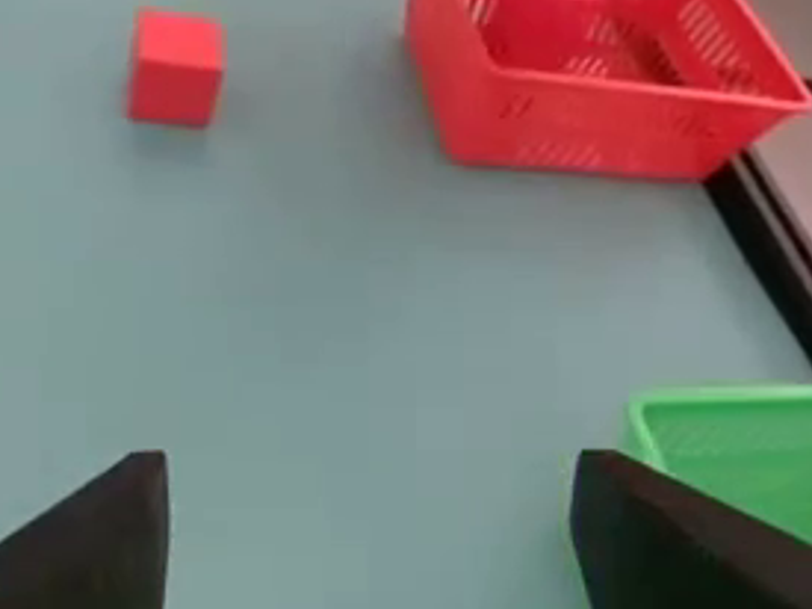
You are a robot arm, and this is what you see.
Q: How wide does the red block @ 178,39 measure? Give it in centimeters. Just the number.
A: 3.1
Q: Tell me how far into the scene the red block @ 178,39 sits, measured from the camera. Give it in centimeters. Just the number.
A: 33.9
